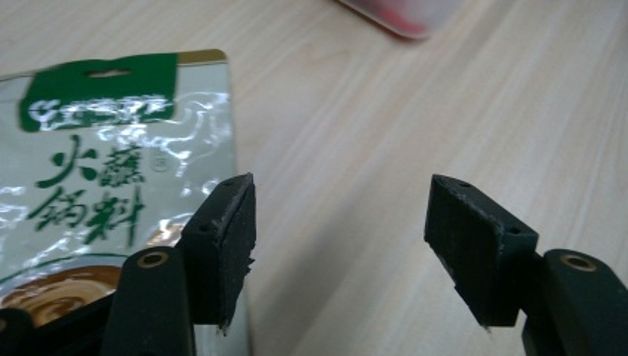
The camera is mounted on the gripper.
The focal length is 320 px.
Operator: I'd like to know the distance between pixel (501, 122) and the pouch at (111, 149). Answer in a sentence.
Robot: That's roughly 209 mm.
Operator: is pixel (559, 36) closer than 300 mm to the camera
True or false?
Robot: true
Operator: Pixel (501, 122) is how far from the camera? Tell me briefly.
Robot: 183 mm.
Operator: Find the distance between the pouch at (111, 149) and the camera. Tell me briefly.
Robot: Roughly 158 mm.
